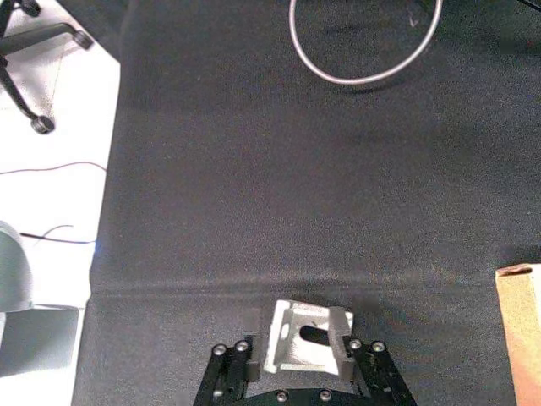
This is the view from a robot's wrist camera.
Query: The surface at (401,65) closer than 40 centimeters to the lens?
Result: Yes.
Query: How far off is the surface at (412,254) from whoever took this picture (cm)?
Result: It's roughly 20.1 centimeters from the lens.
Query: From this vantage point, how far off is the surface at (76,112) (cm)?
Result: The camera is 119.9 centimeters from the surface at (76,112).
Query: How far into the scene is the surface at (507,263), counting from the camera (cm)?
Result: It's about 18.9 centimeters away.
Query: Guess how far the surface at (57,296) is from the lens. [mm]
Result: It's about 1048 millimeters away.
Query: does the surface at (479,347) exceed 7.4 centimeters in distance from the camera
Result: Yes.
